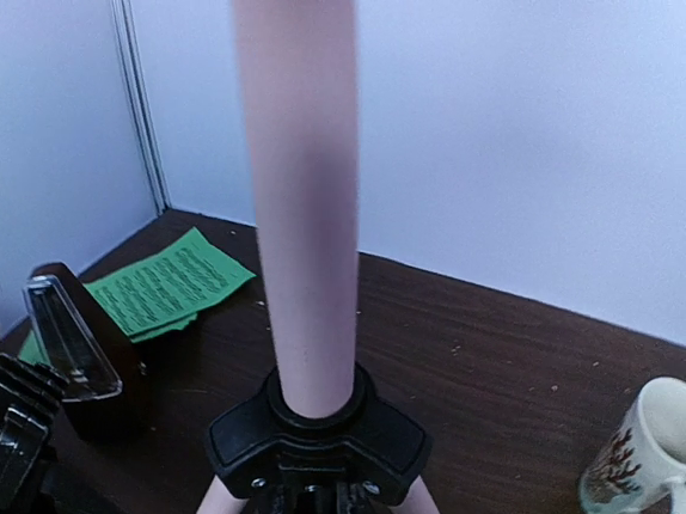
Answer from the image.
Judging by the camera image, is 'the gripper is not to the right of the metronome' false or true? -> false
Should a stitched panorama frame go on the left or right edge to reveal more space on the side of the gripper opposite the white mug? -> left
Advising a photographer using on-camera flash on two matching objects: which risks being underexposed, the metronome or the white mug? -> the metronome
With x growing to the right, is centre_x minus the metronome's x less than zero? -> no
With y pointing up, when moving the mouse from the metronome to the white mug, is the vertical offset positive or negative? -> negative
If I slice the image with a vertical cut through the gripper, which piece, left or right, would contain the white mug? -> right
